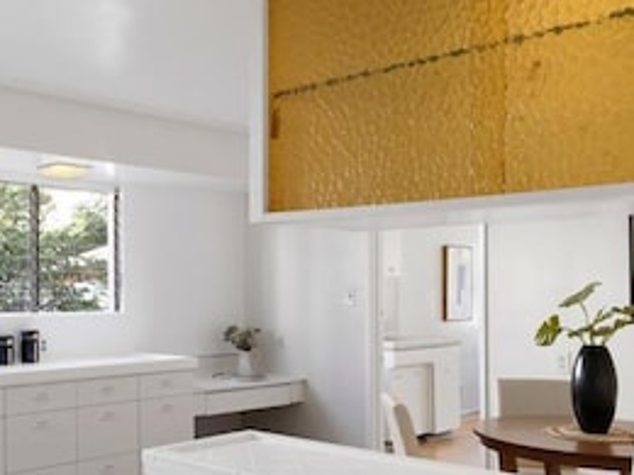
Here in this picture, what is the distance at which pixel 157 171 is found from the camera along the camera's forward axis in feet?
17.8

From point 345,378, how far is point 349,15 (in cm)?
442

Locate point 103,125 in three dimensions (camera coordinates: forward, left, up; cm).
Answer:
(500, 140, 74)

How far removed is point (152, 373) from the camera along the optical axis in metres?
5.15

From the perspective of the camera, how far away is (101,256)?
18.9 feet

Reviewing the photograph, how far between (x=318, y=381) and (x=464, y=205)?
184 inches

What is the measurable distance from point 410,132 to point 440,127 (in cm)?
8

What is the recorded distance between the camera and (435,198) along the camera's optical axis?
6.24 ft

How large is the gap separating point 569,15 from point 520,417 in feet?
9.32

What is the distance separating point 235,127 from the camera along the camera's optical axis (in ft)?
19.6

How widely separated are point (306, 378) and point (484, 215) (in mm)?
4610

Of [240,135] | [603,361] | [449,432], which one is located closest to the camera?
[603,361]

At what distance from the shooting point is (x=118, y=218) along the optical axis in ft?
19.3

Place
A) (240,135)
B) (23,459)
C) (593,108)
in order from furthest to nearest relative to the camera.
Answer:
(240,135) > (23,459) > (593,108)

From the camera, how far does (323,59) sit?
2159 millimetres

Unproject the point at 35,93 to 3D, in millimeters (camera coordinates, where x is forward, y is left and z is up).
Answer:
(4567, 1704, 879)

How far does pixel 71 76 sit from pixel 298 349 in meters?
3.13

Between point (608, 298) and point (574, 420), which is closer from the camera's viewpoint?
point (574, 420)

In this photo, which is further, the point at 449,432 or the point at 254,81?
the point at 449,432

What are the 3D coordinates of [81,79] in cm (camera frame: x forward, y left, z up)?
(435, 134, 90)

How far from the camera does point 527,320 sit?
594 centimetres

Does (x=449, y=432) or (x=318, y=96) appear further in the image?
(x=449, y=432)

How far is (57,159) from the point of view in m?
4.77
